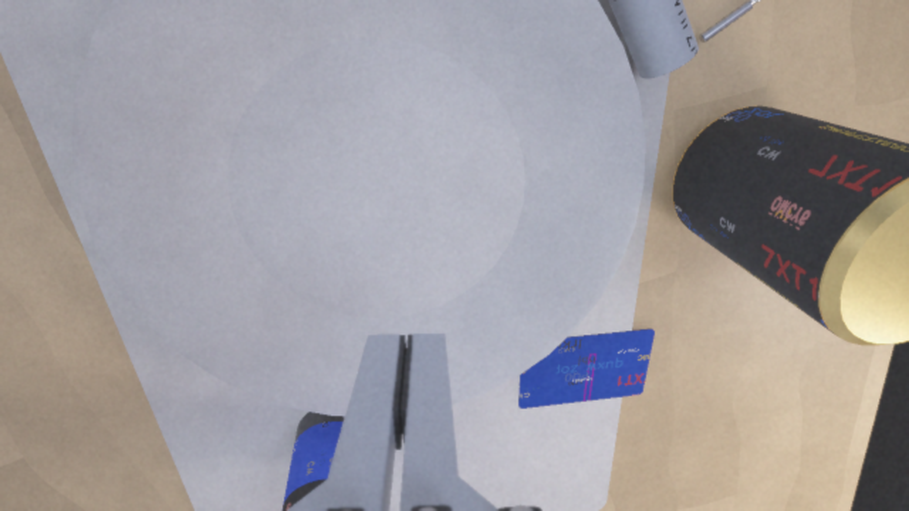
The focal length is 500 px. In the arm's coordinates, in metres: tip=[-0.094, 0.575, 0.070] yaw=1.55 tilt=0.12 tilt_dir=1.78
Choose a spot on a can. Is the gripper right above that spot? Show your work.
Can: pixel (806, 215)
Going straight down, the gripper lands at: (392, 188)
Error right in the image ≈ 0.151 m
Error up in the image ≈ 0.009 m (measured parallel to the ground, though from here the point appears below the landing spot)
Image right, in the arm's axes = (cos(yaw), sin(yaw)) = (cos(1.55), sin(1.55)) = (0.021, 1.000)
Image up, in the arm's axes = (-sin(yaw), cos(yaw)) = (-1.000, 0.021)
Move = error right · image right + error up · image up = 0.151 · (0.021, 1.000) + 0.009 · (-1.000, 0.021) = (-0.006, 0.151) m
Goal = tip + move = (-0.094, 0.575) + (-0.006, 0.151) = (-0.100, 0.726) m
Distance to move = √((-0.006)² + 0.151²) = 0.151 m
Lined up (within 0.02 m)? 0.151 ≥ 0.02, so no
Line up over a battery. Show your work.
Battery: pixel (655, 34)
Going straight down, the gripper lands at: (392, 188)
Error right in the image ≈ 0.114 m
Error up in the image ≈ 0.068 m
Image right, in the arm's axes = (cos(yaw), sin(yaw)) = (cos(1.55), sin(1.55)) = (0.021, 1.000)
Image up, in the arm's axes = (-sin(yaw), cos(yaw)) = (-1.000, 0.021)
Move = error right · image right + error up · image up = 0.114 · (0.021, 1.000) + 0.068 · (-1.000, 0.021) = (-0.066, 0.115) m
Goal = tip + move = (-0.094, 0.575) + (-0.066, 0.115) = (-0.160, 0.690) m
Distance to move = √((-0.066)² + 0.115²) = 0.133 m
Lined up before moving (within 0.02 m)? 0.133 ≥ 0.02, so no
